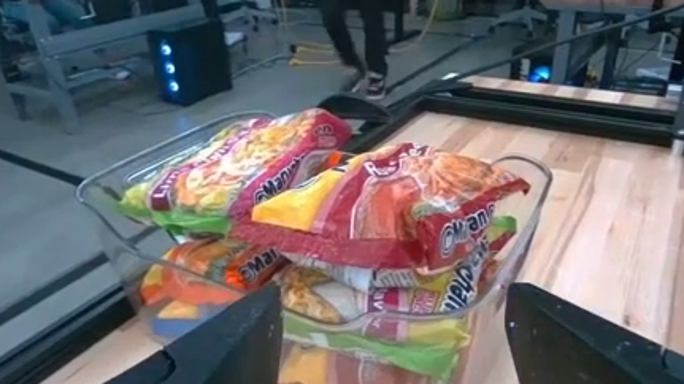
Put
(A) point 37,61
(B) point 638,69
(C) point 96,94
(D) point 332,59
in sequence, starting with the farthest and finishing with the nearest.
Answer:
(D) point 332,59
(C) point 96,94
(A) point 37,61
(B) point 638,69

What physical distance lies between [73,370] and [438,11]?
17.106 ft

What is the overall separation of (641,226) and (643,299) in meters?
0.10

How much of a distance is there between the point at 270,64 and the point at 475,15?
2097 mm

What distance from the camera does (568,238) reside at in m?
0.42

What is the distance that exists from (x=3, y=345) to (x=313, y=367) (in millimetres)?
1744

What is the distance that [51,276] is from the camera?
193.5 centimetres

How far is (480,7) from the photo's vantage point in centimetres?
501.4

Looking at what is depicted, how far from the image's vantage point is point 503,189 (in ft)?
0.94

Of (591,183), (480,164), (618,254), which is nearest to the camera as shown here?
(480,164)

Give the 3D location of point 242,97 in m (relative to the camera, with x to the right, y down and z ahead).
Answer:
(-0.716, -0.676, 3.758)

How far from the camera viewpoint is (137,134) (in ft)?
10.65

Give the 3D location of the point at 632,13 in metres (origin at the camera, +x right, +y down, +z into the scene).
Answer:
(0.920, -0.565, 1.619)

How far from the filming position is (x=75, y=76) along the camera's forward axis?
3640 mm

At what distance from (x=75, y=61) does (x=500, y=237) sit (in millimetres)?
4153

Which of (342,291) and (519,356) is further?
(342,291)

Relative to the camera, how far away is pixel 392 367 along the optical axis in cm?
24.3

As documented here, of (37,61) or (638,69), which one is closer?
(638,69)

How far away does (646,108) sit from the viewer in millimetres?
634

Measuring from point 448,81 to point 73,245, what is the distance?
189.7 cm

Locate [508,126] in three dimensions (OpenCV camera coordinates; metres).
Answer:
(0.212, -0.083, 0.651)

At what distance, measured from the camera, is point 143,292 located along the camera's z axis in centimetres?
31.8

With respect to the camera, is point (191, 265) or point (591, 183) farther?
point (591, 183)
